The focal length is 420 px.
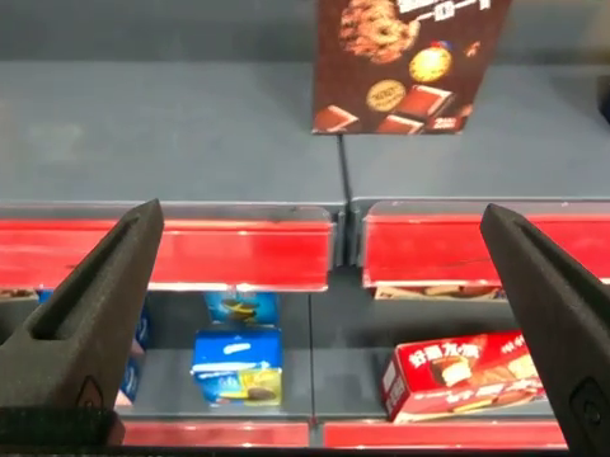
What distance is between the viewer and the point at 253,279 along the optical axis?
8.62 inches

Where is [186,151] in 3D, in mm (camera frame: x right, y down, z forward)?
(-68, -44, 234)

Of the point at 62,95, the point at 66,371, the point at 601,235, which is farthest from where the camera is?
the point at 62,95

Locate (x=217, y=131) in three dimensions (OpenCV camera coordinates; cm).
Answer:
(-5.2, -5.8, 24.7)

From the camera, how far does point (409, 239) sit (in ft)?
0.679

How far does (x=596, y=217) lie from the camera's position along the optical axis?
0.206 m

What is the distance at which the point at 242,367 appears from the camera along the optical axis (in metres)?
0.438

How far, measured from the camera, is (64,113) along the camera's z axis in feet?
0.847

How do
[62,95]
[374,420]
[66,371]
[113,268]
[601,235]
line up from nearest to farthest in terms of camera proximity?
1. [66,371]
2. [113,268]
3. [601,235]
4. [62,95]
5. [374,420]

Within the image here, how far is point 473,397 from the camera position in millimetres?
464

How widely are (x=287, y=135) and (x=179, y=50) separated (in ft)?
0.441

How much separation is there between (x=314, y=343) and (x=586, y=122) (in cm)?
42.5

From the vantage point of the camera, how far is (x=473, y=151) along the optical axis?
0.752ft

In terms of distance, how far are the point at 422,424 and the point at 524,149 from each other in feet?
1.314

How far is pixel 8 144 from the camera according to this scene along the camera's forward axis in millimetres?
238

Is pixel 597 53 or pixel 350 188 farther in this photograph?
pixel 597 53

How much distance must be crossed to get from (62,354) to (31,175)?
192 mm

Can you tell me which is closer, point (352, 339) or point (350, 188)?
point (350, 188)

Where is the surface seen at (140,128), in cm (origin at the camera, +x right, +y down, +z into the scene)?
(-10.0, -6.1, 24.8)

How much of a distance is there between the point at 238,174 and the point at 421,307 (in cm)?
46.1

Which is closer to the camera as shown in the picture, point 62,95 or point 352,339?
point 62,95

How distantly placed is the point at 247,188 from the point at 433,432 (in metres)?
0.444

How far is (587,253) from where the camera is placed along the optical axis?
0.704ft
